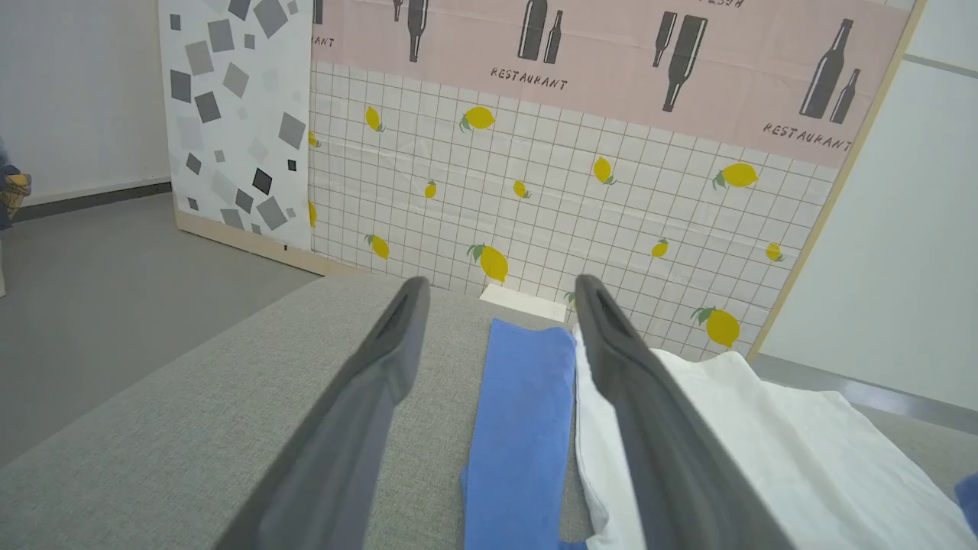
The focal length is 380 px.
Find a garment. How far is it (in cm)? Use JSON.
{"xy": [514, 472], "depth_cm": 25.8}
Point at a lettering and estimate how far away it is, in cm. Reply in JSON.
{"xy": [514, 75], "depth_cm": 85.8}
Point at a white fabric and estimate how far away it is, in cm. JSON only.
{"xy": [850, 495], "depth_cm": 28.3}
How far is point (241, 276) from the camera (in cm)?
114.4
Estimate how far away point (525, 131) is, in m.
0.893
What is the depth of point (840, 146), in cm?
73.7
